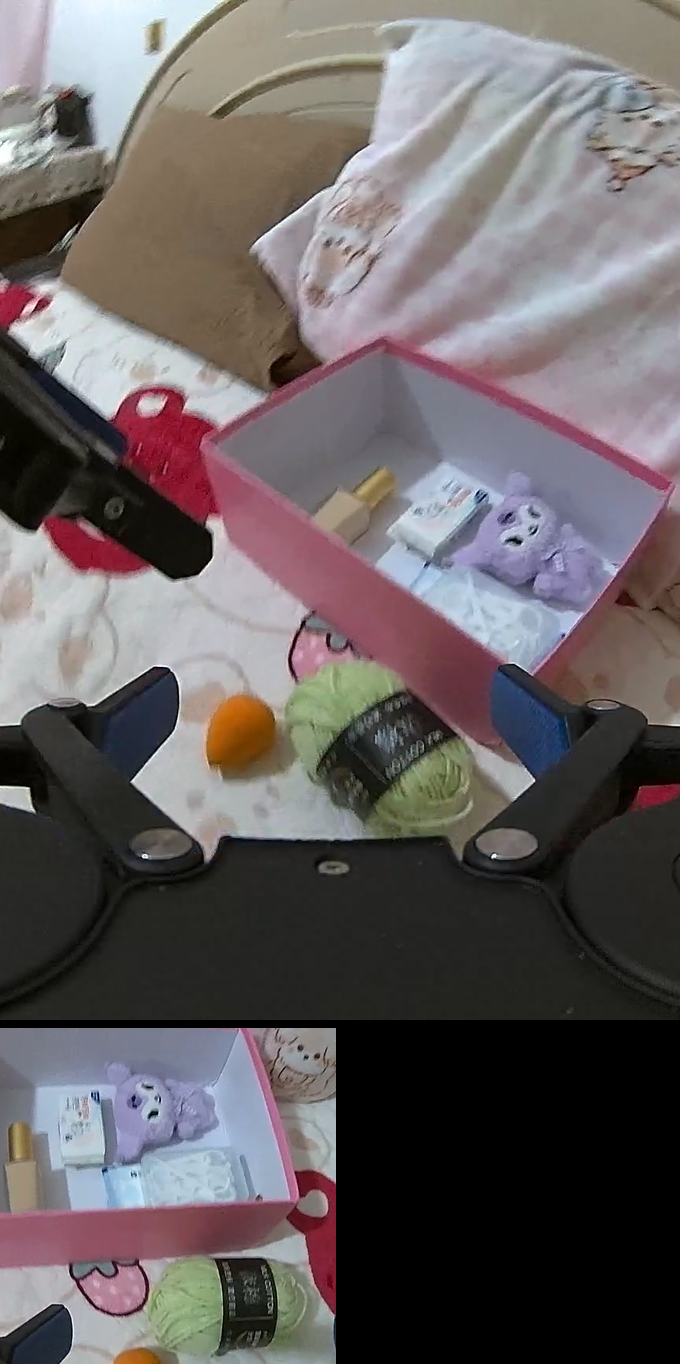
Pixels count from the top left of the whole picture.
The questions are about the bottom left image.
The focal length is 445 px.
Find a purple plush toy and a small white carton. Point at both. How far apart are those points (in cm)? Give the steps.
Purple plush toy: at (156, 1109), depth ≈ 41.9 cm
Small white carton: at (82, 1130), depth ≈ 40.7 cm
Offset across the image ≈ 7.3 cm
Depth offset = 41.9 − 40.7 = 1.2 cm
Total distance = √(offset across the image² + depth offset²) = √(7.3² + 1.2²) = 7.4 cm
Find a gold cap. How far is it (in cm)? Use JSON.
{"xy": [19, 1141], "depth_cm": 38.0}
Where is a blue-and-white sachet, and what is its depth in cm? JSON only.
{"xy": [123, 1186], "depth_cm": 40.3}
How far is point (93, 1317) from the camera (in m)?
0.351
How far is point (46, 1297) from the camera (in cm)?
35.1
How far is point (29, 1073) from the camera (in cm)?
41.8
